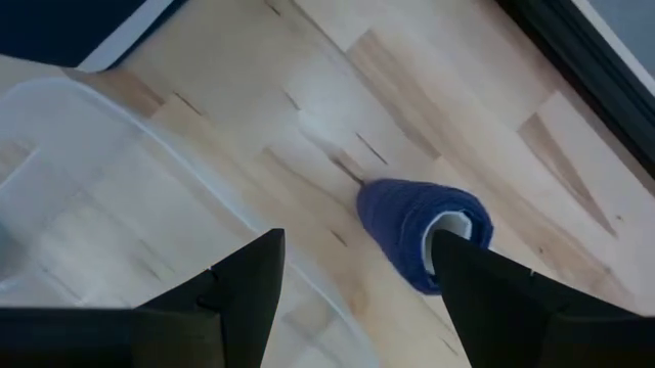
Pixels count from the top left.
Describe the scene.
Two black gripper fingers reach in from the bottom of the view over a light wood-grain surface, with a thread-wrapped spool by the right finger. A translucent plastic container is on the left, a dark object with a pale edge is in the upper left corner, and a dark-edged object is in the upper right.
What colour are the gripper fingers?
Black
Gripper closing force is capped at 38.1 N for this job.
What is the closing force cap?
38.1 N
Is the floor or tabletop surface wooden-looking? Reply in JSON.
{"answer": "yes"}
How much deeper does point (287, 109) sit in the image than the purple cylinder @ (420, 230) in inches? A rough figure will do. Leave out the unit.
4
